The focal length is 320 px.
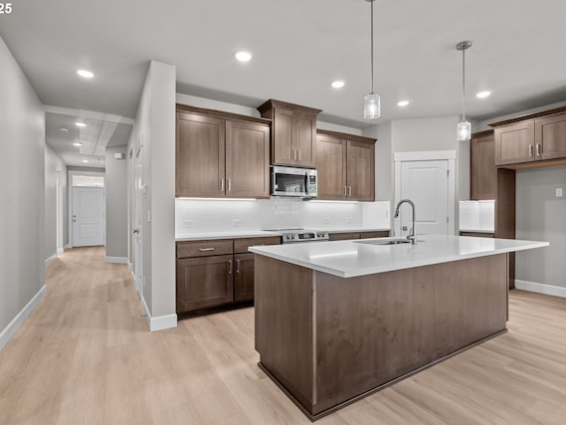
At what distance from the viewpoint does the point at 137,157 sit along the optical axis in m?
4.32

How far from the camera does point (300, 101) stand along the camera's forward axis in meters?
4.38

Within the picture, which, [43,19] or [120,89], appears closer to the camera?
[43,19]

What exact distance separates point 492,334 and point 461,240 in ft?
3.00

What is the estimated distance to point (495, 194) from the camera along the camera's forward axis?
4.51 metres

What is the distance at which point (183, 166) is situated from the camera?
3.70m

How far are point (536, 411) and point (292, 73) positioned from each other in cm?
343

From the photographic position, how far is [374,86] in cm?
384

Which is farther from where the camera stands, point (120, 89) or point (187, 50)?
point (120, 89)

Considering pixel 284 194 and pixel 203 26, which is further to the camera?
pixel 284 194

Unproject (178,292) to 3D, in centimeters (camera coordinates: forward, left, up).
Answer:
(343, 113, -86)

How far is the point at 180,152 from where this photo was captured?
3.66 metres

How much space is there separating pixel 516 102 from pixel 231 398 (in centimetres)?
500

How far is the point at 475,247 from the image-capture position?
241 cm

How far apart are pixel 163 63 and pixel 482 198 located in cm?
474

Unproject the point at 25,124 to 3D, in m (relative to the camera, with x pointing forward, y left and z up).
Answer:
(3.49, 2.82, 0.96)

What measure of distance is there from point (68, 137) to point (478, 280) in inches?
284

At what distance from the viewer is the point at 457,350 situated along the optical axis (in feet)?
8.53

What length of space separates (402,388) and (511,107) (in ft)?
14.5

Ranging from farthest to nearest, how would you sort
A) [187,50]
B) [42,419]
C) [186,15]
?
[187,50] > [186,15] > [42,419]

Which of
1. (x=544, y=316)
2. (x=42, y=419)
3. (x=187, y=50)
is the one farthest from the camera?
(x=544, y=316)

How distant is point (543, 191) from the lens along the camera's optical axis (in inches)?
176

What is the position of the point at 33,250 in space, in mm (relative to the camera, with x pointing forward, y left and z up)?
(3752, 2941, -444)
